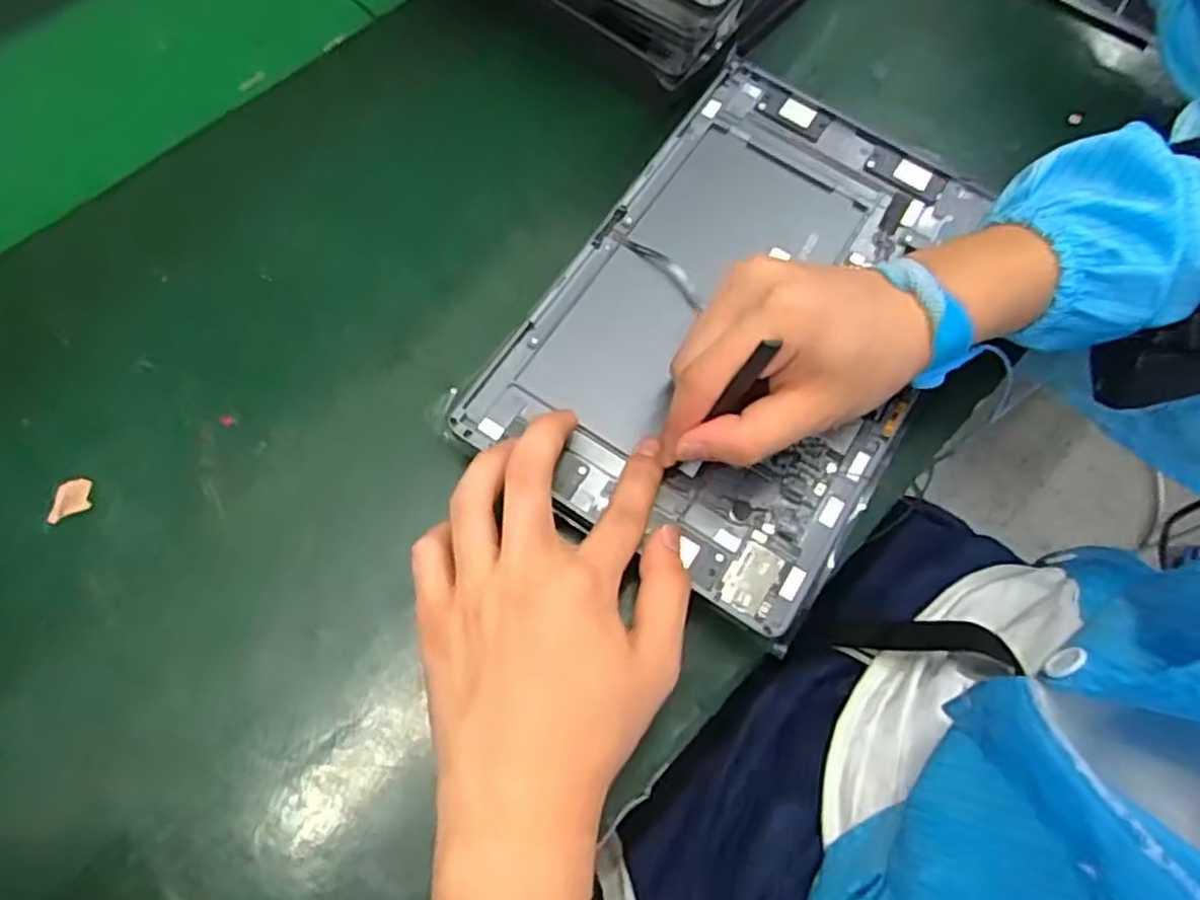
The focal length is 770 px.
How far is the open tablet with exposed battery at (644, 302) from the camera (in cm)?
36.0
